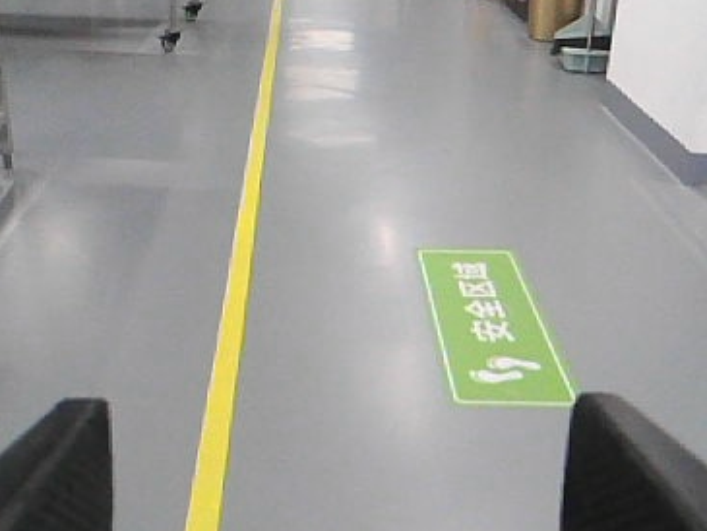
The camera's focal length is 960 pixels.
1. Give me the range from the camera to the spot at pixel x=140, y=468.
Roughly 1.81 meters
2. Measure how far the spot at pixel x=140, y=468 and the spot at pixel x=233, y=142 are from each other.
Roughly 1.93 meters
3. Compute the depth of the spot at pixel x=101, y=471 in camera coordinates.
Roughly 0.11 meters
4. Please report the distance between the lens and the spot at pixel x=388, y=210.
Roughly 3.03 meters
